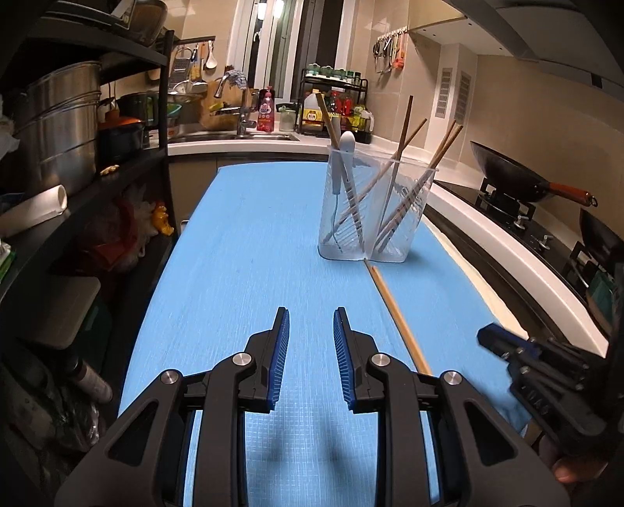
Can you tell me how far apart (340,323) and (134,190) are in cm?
106.0

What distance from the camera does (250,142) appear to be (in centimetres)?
84.8

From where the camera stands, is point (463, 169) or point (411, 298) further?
point (463, 169)

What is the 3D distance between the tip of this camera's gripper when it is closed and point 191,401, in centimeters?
8.1

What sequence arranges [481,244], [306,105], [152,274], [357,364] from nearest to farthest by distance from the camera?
[357,364] → [481,244] → [152,274] → [306,105]

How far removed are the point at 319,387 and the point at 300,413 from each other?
0.097ft

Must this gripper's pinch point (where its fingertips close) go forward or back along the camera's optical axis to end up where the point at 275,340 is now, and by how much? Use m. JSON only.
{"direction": "back", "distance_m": 0.037}

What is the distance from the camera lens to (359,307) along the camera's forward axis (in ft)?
0.878

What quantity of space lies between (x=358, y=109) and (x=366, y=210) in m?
1.244

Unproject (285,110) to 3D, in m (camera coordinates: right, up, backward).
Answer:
(-0.163, 0.861, -1.257)

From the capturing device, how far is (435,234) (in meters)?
0.466

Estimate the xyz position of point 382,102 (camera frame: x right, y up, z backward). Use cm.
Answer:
(38.1, 82.7, -108.6)

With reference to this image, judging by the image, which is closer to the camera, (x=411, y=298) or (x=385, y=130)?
(x=411, y=298)

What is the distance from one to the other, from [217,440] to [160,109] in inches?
39.01

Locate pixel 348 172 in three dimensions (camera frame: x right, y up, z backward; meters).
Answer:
(0.044, 0.098, -0.276)

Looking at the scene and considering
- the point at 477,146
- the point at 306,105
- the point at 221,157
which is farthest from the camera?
the point at 306,105

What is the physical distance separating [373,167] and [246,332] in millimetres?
234

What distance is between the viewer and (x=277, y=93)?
4.203ft

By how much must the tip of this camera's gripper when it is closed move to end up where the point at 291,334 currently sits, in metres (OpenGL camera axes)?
(-0.021, -0.045, -0.096)

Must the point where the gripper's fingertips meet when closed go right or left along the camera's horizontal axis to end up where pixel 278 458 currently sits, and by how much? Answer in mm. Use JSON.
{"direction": "left", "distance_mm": 24}

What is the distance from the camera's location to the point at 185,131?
1175 millimetres

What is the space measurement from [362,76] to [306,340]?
159.3 centimetres

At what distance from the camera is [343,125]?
4.162 feet

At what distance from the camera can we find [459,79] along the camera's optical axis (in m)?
0.774

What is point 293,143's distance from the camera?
35.79 inches

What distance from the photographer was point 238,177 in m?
0.612
